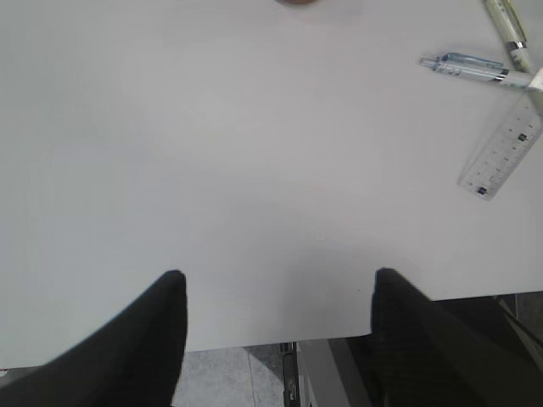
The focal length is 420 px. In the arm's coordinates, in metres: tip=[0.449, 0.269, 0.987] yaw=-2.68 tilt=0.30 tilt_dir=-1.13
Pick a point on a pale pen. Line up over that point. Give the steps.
Pale pen: pixel (506, 21)
Where the gripper would land: (274, 209)
Offset right in the picture: about 0.178 m
Offset up in the picture: about 0.149 m
Picture right, in the arm's axes = (cos(yaw), sin(yaw)) = (cos(-2.68), sin(-2.68)) = (-0.895, -0.445)
Picture up, in the arm's axes = (-sin(yaw), cos(yaw)) = (0.445, -0.895)
Move = offset right * picture right + offset up * picture up = 0.178 * (-0.895, -0.445) + 0.149 * (0.445, -0.895) = (-0.093, -0.213) m
Goal = tip + move = (0.449, 0.269) + (-0.093, -0.213) = (0.356, 0.056) m
Distance to move = sqrt((-0.093)^2 + (-0.213)^2) = 0.232 m
Lined up to begin with (within 0.02 m)? 0.232 >= 0.02, so no
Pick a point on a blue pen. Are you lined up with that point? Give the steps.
Blue pen: pixel (475, 69)
Where the gripper would land: (274, 209)
Offset right in the picture: about 0.154 m
Offset up in the picture: about 0.112 m
Picture right, in the arm's axes = (cos(yaw), sin(yaw)) = (cos(-2.68), sin(-2.68)) = (-0.895, -0.445)
Picture up, in the arm's axes = (-sin(yaw), cos(yaw)) = (0.445, -0.895)
Move = offset right * picture right + offset up * picture up = 0.154 * (-0.895, -0.445) + 0.112 * (0.445, -0.895) = (-0.088, -0.169) m
Goal = tip + move = (0.449, 0.269) + (-0.088, -0.169) = (0.361, 0.100) m
Distance to move = sqrt((-0.088)^2 + (-0.169)^2) = 0.191 m
Lined up (within 0.02 m)? 0.191 >= 0.02, so no
